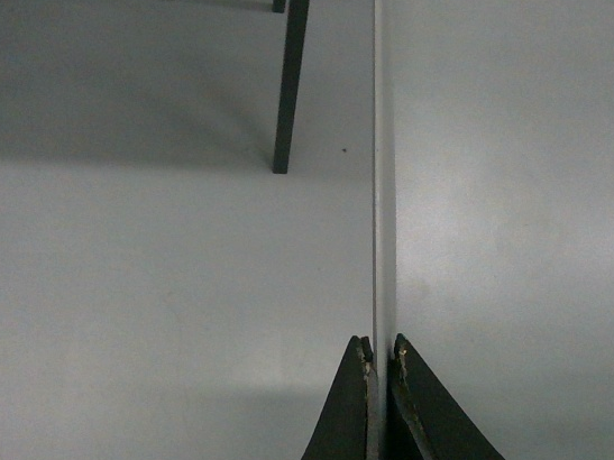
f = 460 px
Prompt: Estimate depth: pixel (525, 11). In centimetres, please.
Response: 14.6

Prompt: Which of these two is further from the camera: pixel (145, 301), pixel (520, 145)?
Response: pixel (145, 301)

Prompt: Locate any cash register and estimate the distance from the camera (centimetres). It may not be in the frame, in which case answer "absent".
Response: absent

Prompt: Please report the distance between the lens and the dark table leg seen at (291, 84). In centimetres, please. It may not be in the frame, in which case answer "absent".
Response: 95.1

